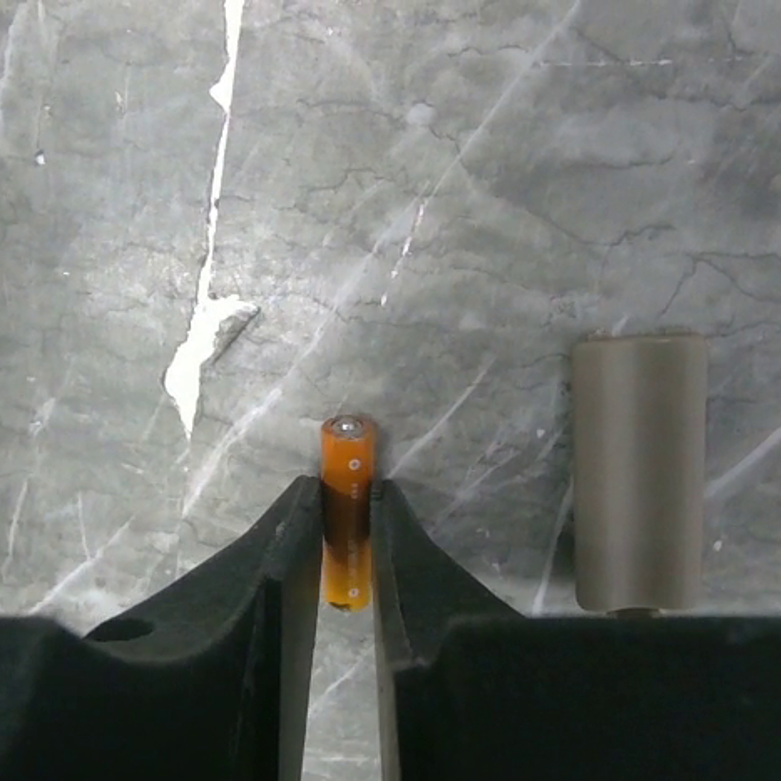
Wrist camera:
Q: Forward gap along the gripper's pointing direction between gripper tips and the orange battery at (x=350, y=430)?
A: 0.006m.
